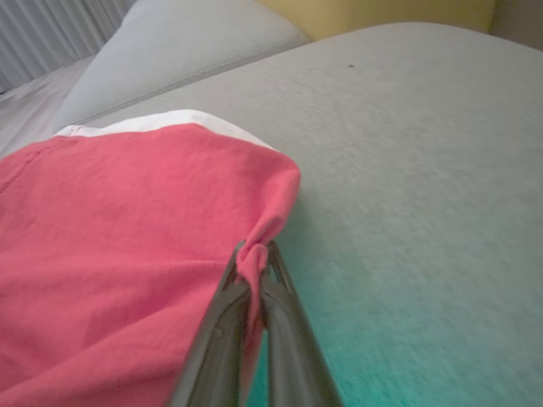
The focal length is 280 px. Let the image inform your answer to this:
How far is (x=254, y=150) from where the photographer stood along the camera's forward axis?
0.402 feet

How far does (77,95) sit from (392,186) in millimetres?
649

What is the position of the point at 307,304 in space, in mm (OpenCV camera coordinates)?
(16, 45, 122)

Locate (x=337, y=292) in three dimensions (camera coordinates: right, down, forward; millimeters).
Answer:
(29, 40, 124)

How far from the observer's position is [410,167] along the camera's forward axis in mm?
167

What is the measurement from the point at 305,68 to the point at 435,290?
0.254 meters

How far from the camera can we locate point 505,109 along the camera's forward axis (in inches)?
7.49

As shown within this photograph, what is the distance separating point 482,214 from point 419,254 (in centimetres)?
3.9

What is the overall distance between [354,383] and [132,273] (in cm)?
9.0

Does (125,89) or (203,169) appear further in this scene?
(125,89)

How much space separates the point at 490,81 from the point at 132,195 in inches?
10.23

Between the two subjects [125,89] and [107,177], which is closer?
[107,177]

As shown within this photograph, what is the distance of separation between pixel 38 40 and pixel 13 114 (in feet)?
4.241

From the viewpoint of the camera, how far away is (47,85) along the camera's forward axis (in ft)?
8.320

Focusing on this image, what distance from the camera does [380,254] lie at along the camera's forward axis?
13.3 centimetres

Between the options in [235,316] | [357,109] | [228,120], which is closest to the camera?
[235,316]

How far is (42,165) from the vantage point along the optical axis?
0.133 metres

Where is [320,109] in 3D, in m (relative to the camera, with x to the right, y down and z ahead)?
(0.038, -0.073, 0.227)

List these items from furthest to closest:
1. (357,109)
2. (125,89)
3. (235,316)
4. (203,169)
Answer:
(125,89) > (357,109) > (203,169) > (235,316)

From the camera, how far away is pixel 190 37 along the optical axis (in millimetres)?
590

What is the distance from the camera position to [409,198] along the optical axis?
0.152 m

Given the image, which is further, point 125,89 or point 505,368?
point 125,89

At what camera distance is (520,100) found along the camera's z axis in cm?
19.5
